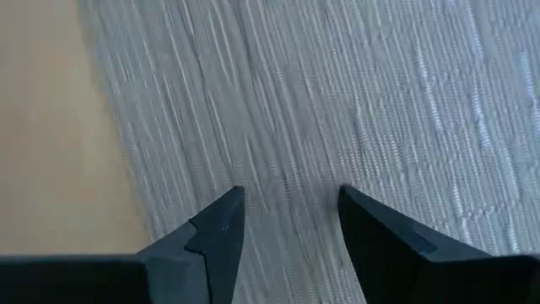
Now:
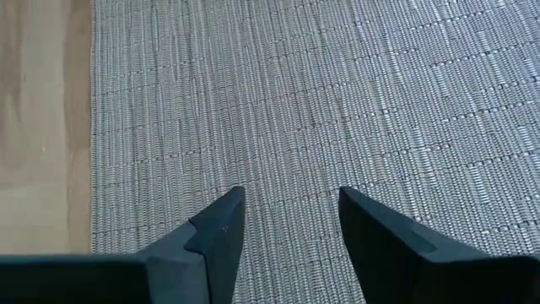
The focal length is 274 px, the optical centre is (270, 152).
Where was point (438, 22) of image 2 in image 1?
out of view
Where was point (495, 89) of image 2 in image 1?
out of view
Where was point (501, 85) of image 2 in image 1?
out of view
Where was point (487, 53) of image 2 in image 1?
out of view
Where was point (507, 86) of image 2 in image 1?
out of view
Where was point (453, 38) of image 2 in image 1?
out of view
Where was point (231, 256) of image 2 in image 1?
on the gripper
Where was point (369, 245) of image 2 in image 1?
on the gripper
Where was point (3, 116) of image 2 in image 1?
out of view
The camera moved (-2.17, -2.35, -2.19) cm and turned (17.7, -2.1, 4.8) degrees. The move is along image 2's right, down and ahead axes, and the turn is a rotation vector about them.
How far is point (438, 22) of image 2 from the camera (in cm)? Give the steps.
In image 1: out of view, so can't triangulate
Depth by eye ≈ 15.0 cm
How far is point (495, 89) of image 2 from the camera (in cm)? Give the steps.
In image 1: out of view, so can't triangulate
Depth by eye ≈ 13.8 cm
